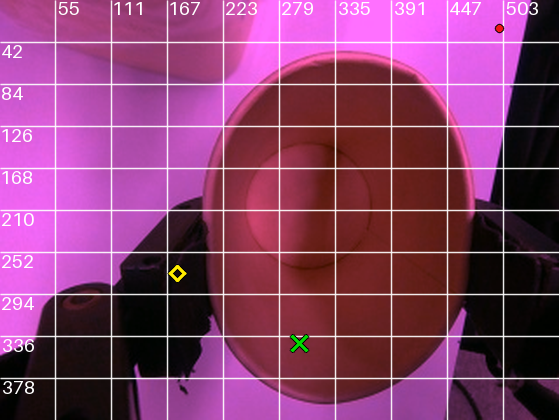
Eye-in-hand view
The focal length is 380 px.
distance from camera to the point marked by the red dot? The depth is 28.2 centimeters.
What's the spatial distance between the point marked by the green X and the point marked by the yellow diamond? My estimate is 4.3 centimeters.
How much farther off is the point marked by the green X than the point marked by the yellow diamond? That's about 2.8 centimeters.
